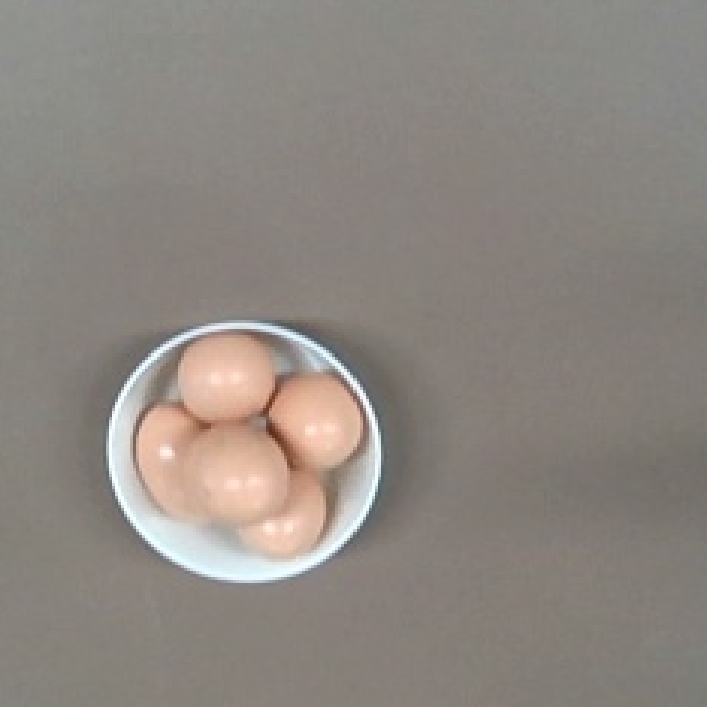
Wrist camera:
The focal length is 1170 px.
[request] To pick up the brown egg seen at x=228, y=373, how wide is it across, in cm?
[reply] 4.0
[request] Q: distance between the bowl seen at x=213, y=554 and the brown egg seen at x=228, y=373, in cm?
[reply] 9.2
